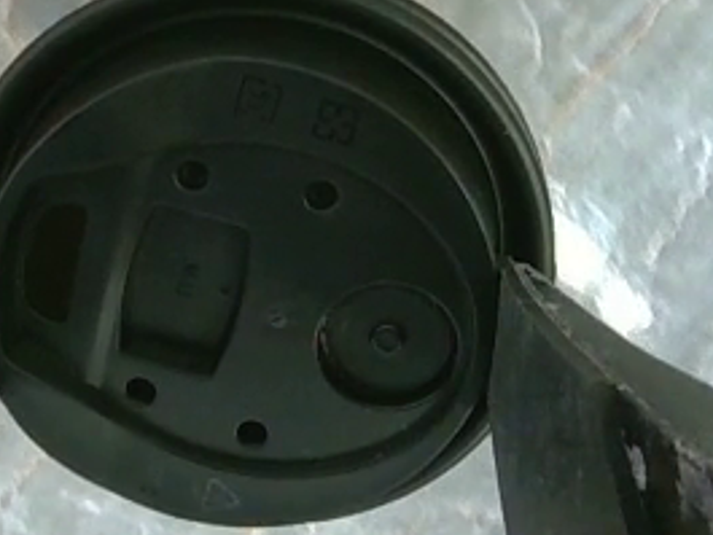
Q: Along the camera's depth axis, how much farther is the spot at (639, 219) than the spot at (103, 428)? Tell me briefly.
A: Something like 10.1cm.
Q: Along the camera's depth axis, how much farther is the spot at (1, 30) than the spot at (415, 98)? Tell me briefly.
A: Something like 9.2cm.
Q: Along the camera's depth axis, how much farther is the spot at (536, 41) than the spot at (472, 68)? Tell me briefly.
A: Something like 8.4cm.
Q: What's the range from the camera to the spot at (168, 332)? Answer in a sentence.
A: It's roughly 14.6cm from the lens.
